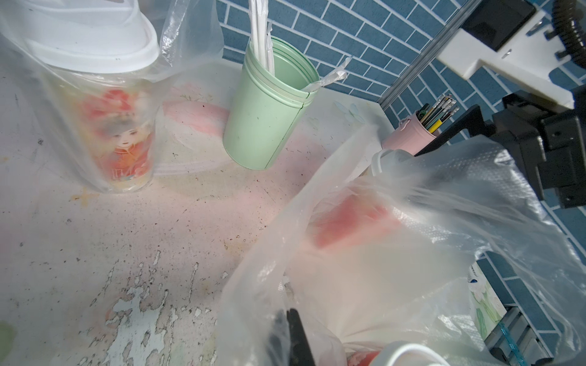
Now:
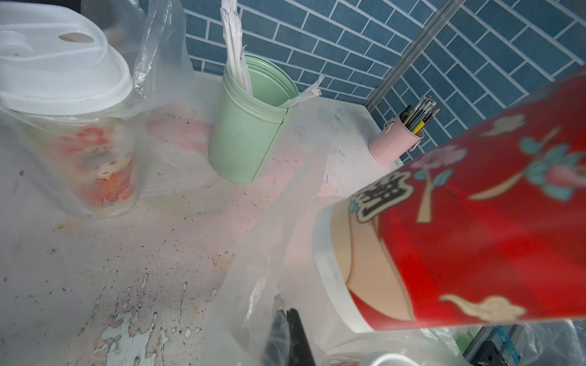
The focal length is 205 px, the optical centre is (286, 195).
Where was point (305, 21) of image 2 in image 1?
[326, 11]
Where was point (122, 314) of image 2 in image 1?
[134, 288]
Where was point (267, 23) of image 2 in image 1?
[287, 11]
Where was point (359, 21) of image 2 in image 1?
[380, 14]
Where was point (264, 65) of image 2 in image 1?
[284, 48]
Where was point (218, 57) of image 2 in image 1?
[235, 43]
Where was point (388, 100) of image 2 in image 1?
[404, 99]
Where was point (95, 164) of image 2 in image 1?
[116, 131]
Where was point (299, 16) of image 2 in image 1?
[320, 6]
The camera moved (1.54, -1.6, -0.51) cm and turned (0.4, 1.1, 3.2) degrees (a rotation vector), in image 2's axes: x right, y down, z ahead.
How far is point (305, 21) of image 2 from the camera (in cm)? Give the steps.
Match in image 1: (326, 11)
Lens distortion: small, but non-square pixels can throw off triangulation
Estimated depth ≈ 50.5 cm
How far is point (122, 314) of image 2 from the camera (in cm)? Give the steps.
Match in image 1: (134, 288)
Lens distortion: small, but non-square pixels can throw off triangulation
Estimated depth ≈ 22.3 cm
